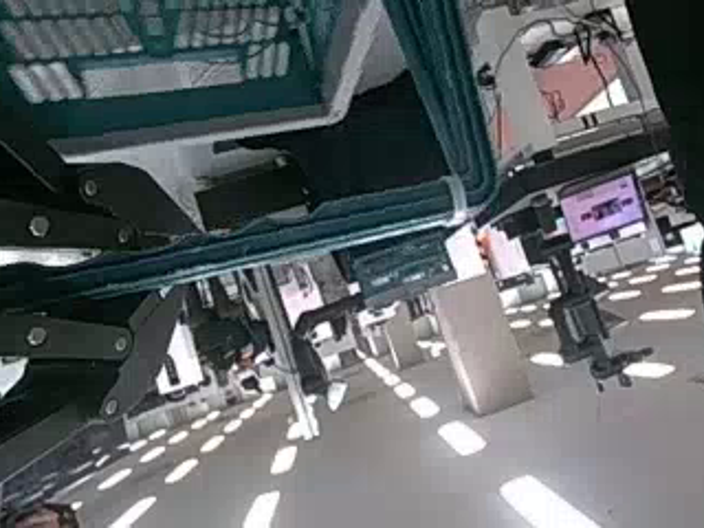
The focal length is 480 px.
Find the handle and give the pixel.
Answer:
(258, 243)

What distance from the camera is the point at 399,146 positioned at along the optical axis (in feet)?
7.026

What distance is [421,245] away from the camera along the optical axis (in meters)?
2.353

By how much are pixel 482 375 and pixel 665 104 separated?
512.4cm

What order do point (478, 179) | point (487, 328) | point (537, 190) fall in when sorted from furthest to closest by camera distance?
point (487, 328) > point (537, 190) > point (478, 179)

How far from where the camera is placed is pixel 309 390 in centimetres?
255.0

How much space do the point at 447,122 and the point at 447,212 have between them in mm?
29

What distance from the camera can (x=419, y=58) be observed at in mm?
150

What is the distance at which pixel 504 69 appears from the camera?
5.811 ft

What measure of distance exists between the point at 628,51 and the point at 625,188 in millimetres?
761

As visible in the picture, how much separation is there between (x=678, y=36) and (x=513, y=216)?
3.373ft

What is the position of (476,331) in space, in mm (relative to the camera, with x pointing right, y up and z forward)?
(1568, -842, 5855)

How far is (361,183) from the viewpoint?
216.8 centimetres

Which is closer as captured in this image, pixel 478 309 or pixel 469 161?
pixel 469 161

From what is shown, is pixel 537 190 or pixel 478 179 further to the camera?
pixel 537 190

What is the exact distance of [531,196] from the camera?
1659mm

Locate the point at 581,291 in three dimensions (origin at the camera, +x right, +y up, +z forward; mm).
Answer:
(1043, -125, 2068)

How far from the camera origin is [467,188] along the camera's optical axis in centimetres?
14.4
